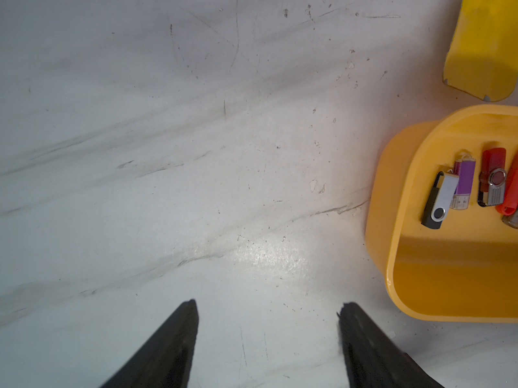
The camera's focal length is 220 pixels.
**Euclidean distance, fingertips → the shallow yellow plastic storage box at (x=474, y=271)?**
274 millimetres

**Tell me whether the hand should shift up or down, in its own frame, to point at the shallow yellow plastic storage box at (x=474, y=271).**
down

